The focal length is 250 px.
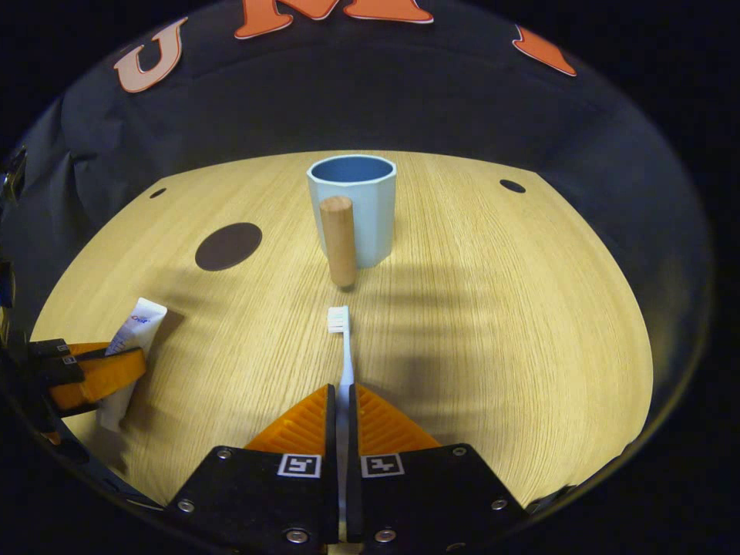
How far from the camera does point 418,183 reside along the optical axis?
0.361m

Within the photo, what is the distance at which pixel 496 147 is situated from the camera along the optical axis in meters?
0.426

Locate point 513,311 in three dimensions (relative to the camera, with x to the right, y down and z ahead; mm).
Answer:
(140, 36, 206)

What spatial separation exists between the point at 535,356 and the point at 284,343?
220 mm

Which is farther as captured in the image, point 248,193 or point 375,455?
point 248,193

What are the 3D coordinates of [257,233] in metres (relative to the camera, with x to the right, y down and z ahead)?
(-0.137, -0.064, 0.278)

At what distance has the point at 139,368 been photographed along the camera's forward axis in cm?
12.9

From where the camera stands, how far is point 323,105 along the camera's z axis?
0.385 meters

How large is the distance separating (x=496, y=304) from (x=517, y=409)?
4.39 inches

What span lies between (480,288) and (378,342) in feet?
0.389

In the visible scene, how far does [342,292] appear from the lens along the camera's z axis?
0.218 meters

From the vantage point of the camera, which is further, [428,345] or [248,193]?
[248,193]

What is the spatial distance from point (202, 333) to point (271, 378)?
87mm

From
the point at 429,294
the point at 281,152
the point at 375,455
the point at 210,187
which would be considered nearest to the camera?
the point at 375,455

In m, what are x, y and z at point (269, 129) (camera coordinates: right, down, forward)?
(-0.214, -0.388, 0.433)

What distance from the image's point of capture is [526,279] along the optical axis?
0.766 feet

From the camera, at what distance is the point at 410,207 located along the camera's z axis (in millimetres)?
313

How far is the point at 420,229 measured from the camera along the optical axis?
28.2 centimetres

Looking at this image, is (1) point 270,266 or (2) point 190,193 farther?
(2) point 190,193

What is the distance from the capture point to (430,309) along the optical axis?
20.7 cm

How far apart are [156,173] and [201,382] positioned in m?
0.676

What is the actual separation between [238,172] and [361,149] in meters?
0.280

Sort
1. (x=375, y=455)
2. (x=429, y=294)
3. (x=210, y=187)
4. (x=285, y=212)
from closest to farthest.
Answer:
(x=375, y=455)
(x=429, y=294)
(x=285, y=212)
(x=210, y=187)
